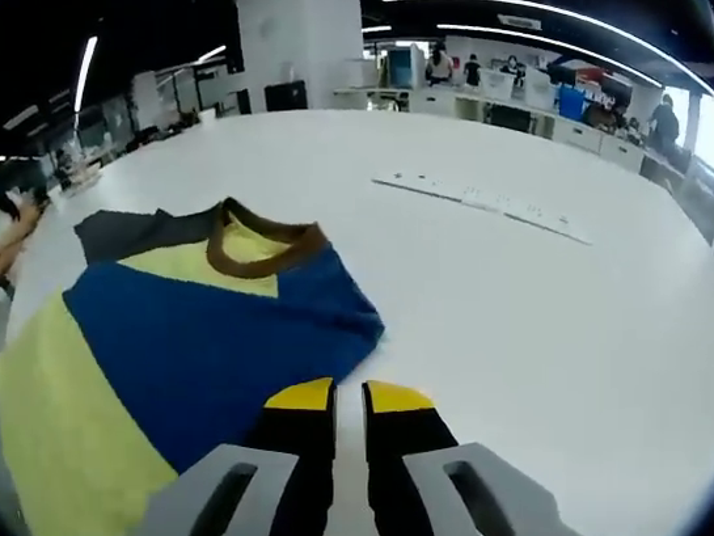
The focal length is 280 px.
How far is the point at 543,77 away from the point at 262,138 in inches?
81.57

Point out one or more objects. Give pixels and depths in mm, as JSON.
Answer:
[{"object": "long white strip", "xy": [480, 199], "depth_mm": 313}, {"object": "garment", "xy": [159, 340], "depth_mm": 163}, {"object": "table", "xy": [578, 340], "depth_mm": 149}]

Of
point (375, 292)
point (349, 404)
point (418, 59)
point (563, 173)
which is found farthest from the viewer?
point (418, 59)

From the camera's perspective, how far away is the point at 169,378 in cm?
14.0

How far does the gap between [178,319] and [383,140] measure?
19.94 inches

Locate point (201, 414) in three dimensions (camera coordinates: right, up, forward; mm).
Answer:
(-87, -83, 122)

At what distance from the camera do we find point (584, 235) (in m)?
0.246

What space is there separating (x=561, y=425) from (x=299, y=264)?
21.8 centimetres

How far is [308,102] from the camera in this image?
2.415 m

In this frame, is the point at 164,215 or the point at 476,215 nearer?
the point at 476,215

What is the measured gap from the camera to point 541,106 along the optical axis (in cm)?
148.5

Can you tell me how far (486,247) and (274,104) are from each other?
2771mm

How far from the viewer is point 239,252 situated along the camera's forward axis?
24.3 cm

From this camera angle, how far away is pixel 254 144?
1.980ft

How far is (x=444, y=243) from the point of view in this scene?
0.811 feet

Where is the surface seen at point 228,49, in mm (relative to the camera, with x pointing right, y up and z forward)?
(-1588, 2722, 2371)

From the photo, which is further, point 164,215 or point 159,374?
point 164,215

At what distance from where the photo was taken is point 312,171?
0.412 metres
